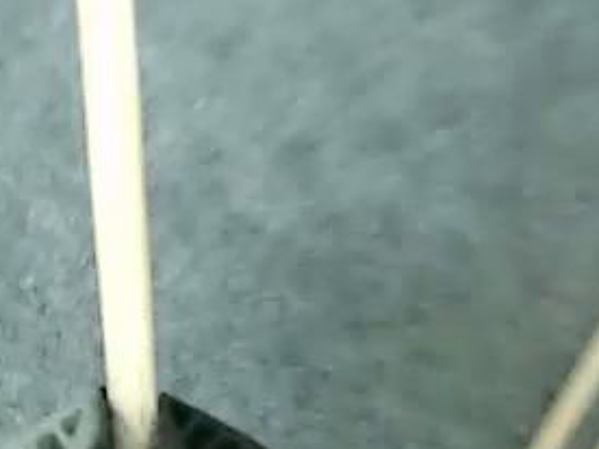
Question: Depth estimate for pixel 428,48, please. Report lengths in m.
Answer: The camera is 0.204 meters from pixel 428,48.

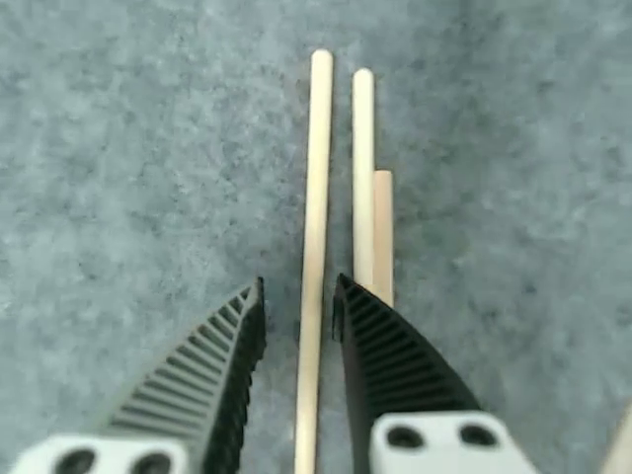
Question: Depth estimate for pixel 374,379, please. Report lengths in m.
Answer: The camera is 0.089 meters from pixel 374,379.

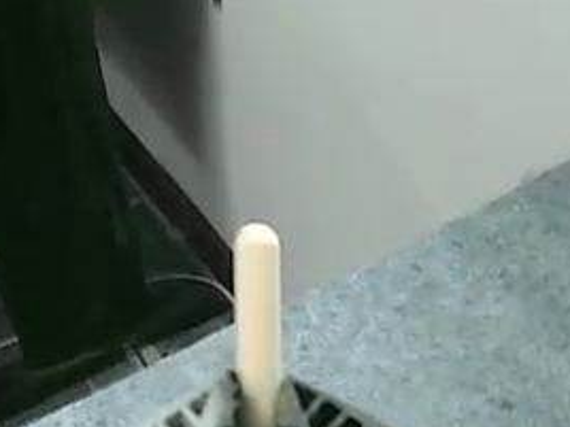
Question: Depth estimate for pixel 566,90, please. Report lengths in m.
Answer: The camera is 0.670 meters from pixel 566,90.

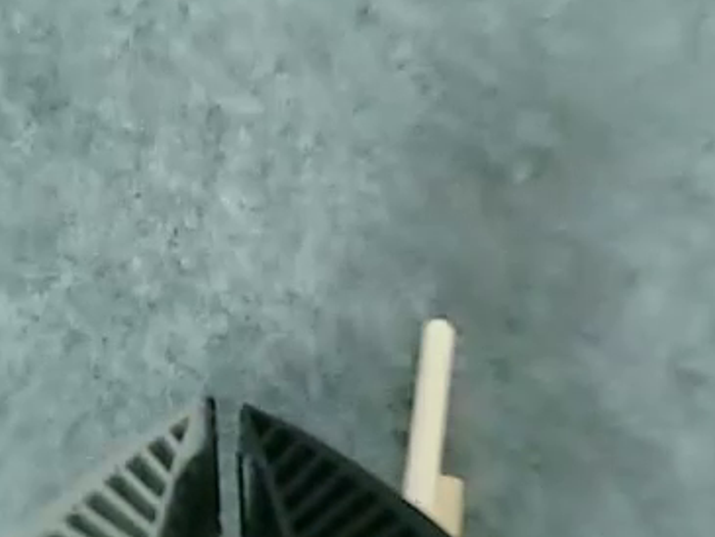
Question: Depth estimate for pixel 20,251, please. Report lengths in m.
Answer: The camera is 0.141 meters from pixel 20,251.

